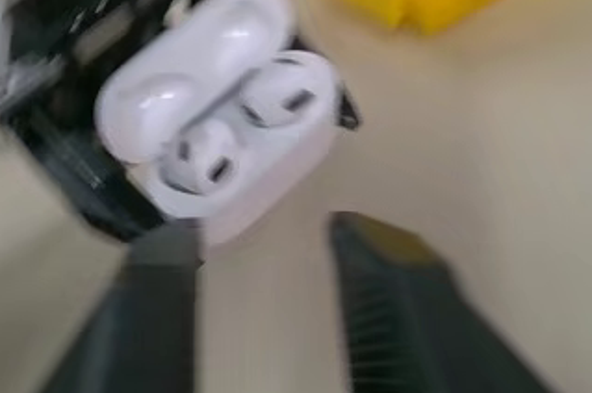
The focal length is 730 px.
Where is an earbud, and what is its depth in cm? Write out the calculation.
Position in the image: (199, 165)
Endpoints: (170, 184), (236, 135)
Span in the image = sqrt((236 - 170)^2 + (184 - 135)^2) = 82 px
True span ≈ 2.0 cm
Depth = focal length * true span / span in the image = 730 * 2.0 / 82 = 17.8 cm
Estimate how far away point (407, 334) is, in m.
0.070
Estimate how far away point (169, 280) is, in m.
0.078
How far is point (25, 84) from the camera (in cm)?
21.7
